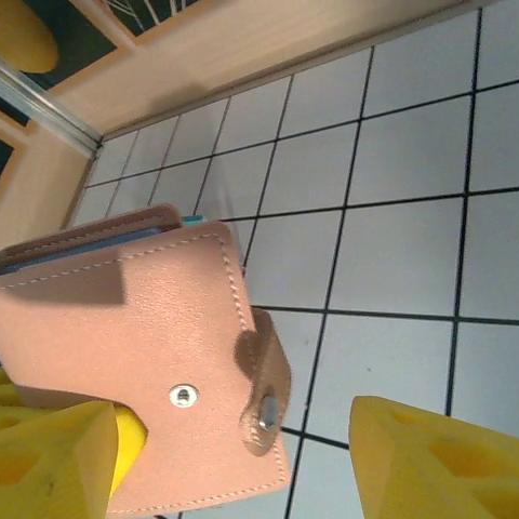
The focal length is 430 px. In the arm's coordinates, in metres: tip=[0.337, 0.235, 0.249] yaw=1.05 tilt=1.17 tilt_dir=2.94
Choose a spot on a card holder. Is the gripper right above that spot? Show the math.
Card holder: at (143, 323)
Going straight down, the gripper lands at: (472, 501)
Gap right in the image ≈ -0.028 m
Gap up in the image ≈ 0.030 m
Image right, in the arm's axes = (cos(yaw), sin(yaw)) = (cos(1.05), sin(1.05)) = (0.498, 0.867)
Image up, in the arm's axes = (-sin(yaw), cos(yaw)) = (-0.867, 0.498)
Move = gap right × image right + gap up × image up = -0.028 × (0.498, 0.867) + 0.030 × (-0.867, 0.498) = (-0.040, -0.009) m
Target = tip + move = (0.337, 0.235) + (-0.040, -0.009) = (0.297, 0.226) m
Distance to move = √((-0.040)² + (-0.009)²) = 0.041 m
Lined up (within 0.02 m)? 0.041 ≥ 0.02, so no
